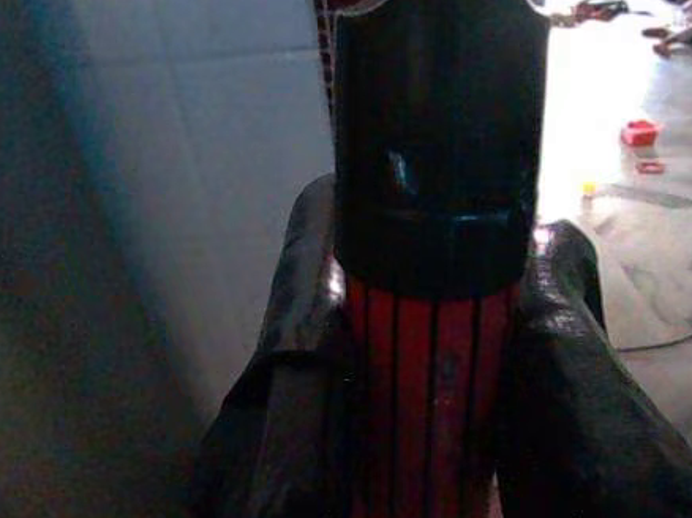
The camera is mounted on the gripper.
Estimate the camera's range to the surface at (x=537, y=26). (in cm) 6.3 centimetres
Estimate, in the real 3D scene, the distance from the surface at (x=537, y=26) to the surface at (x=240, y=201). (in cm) 77.4 centimetres
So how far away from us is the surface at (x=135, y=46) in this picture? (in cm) 73.3 centimetres
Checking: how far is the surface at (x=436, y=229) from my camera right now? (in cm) 6.2 centimetres
